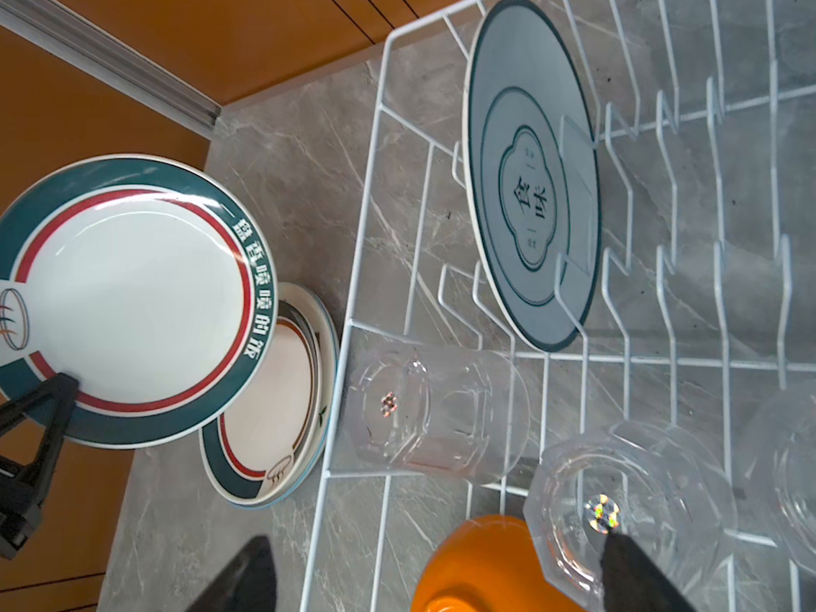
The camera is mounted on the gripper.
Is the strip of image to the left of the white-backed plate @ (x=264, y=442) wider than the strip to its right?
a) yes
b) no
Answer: b
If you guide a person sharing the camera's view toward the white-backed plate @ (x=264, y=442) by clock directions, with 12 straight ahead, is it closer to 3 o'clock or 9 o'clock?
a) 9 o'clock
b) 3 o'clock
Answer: a
